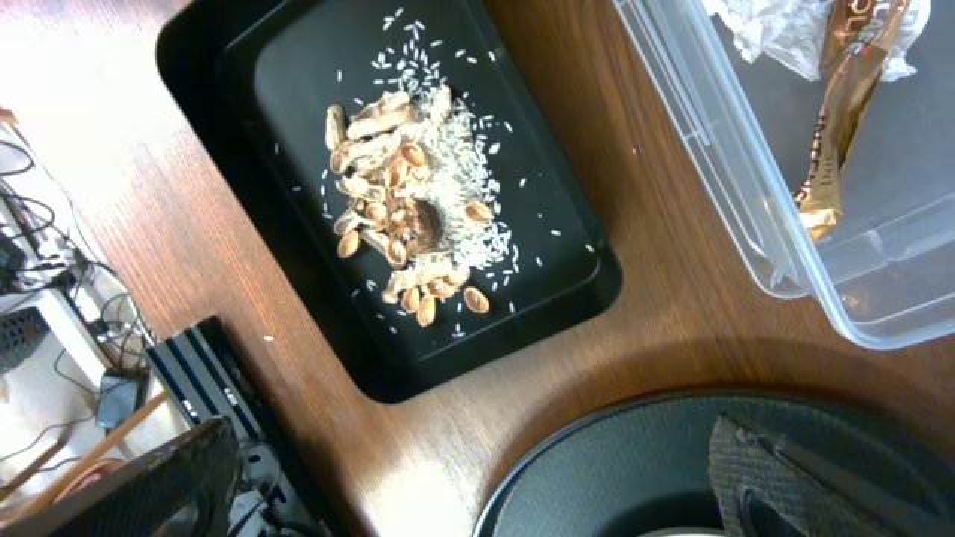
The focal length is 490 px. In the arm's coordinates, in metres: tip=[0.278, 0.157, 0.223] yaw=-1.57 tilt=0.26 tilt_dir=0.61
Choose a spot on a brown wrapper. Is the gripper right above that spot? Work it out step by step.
Brown wrapper: pixel (843, 46)
Where the gripper would land: (531, 237)
Gap right in the image ≈ 0.150 m
Gap up in the image ≈ 0.108 m
Image right, in the arm's axes = (cos(yaw), sin(yaw)) = (cos(-1.57), sin(-1.57)) = (0.001, -1.000)
Image up, in the arm's axes = (-sin(yaw), cos(yaw)) = (1.000, 0.001)
Move = gap right × image right + gap up × image up = 0.150 × (0.001, -1.000) + 0.108 × (1.000, 0.001) = (0.108, -0.150) m
Goal = tip + move = (0.278, 0.157) + (0.108, -0.150) = (0.386, 0.007) m
Length of the move = √(0.108² + (-0.150)²) = 0.185 m
Lined up (within 0.02 m)? 0.185 ≥ 0.02, so no
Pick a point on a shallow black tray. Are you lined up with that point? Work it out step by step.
Shallow black tray: pixel (254, 57)
Where the gripper would land: (531, 237)
Gap right in the image ≈ -0.184 m
Gap up in the image ≈ 0.113 m
Image right, in the arm's axes = (cos(yaw), sin(yaw)) = (cos(-1.57), sin(-1.57)) = (0.001, -1.000)
Image up, in the arm's axes = (-sin(yaw), cos(yaw)) = (1.000, 0.001)
Move = gap right × image right + gap up × image up = -0.184 × (0.001, -1.000) + 0.113 × (1.000, 0.001) = (0.113, 0.184) m
Goal = tip + move = (0.278, 0.157) + (0.113, 0.184) = (0.391, 0.341) m
Length of the move = √(0.113² + 0.184²) = 0.216 m
Lined up (within 0.02 m)? 0.216 ≥ 0.02, so no
